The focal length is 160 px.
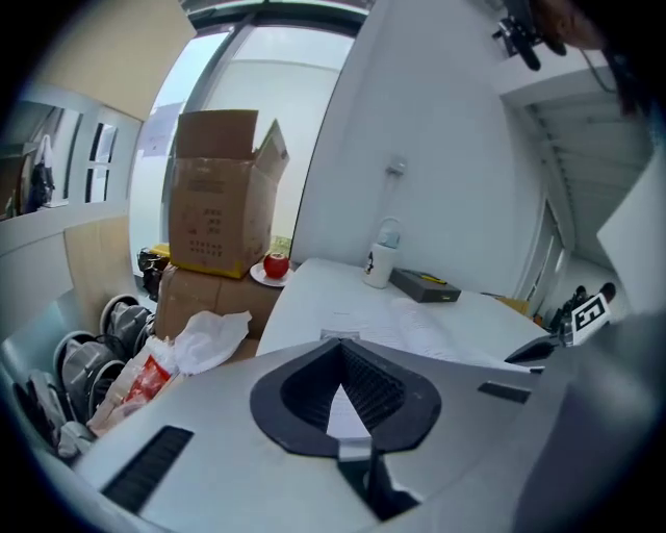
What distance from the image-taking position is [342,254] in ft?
2.360

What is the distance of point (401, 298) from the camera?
43.6 centimetres

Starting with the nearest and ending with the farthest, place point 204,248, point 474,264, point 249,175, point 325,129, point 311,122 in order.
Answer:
point 249,175, point 204,248, point 325,129, point 311,122, point 474,264

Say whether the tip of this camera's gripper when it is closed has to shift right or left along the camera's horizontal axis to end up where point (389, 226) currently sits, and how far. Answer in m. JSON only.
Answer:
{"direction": "right", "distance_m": 0.153}

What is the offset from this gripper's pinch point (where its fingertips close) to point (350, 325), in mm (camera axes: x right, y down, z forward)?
(17, 51, 154)

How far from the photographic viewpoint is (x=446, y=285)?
0.518 m

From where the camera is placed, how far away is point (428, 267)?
80.9 centimetres

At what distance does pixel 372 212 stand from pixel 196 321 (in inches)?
29.61

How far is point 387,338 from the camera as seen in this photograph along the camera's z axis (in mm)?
247

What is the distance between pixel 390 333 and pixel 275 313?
207 mm

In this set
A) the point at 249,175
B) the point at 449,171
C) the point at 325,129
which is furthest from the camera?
the point at 449,171

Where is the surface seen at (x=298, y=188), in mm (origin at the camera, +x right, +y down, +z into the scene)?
(-220, -450, 850)

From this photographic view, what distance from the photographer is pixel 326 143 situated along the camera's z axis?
1.784 ft

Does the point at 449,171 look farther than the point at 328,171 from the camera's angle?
Yes

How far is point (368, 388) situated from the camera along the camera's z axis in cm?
7.1

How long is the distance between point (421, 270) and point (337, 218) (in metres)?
0.542

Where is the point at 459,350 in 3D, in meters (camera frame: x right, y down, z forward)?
(0.244, 0.167, 0.241)

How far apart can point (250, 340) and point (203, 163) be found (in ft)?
1.541

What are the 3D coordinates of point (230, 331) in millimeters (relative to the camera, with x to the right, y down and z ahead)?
(-268, 168, 340)

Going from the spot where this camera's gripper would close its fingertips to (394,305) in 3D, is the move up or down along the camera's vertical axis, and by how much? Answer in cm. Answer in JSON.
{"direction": "down", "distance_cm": 4.8}

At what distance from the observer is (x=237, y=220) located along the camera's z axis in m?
0.347

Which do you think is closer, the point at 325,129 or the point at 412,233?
the point at 325,129

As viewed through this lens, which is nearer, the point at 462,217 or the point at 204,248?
the point at 204,248

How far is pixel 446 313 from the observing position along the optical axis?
15.53 inches

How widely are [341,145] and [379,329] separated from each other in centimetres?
69.3

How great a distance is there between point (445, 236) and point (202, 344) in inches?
43.93

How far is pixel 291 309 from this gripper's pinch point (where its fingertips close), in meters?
0.187
